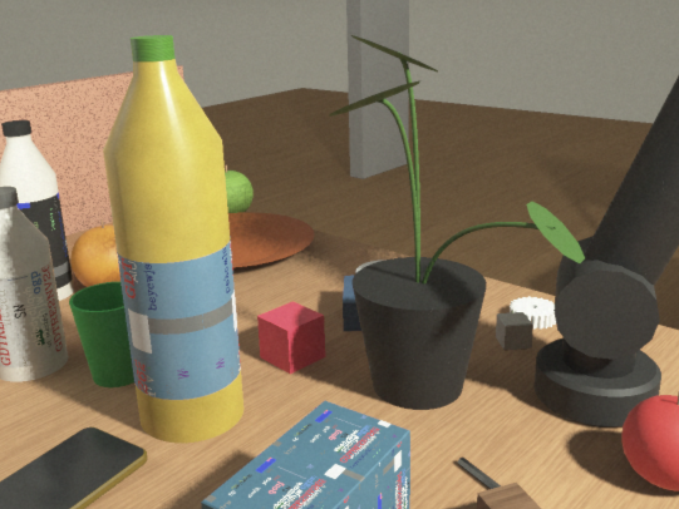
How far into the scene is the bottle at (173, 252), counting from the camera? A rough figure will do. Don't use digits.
Fifty-three centimetres
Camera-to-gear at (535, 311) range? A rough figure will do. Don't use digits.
Seventy-six centimetres
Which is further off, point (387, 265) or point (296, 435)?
Point (387, 265)
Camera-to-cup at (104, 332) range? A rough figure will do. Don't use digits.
Sixty-four centimetres
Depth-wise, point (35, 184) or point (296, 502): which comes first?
Point (296, 502)
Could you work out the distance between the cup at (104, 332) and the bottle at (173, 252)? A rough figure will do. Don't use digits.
Sixteen centimetres
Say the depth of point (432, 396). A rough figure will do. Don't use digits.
Sixty-two centimetres
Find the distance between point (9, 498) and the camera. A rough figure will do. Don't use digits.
Fifty-two centimetres
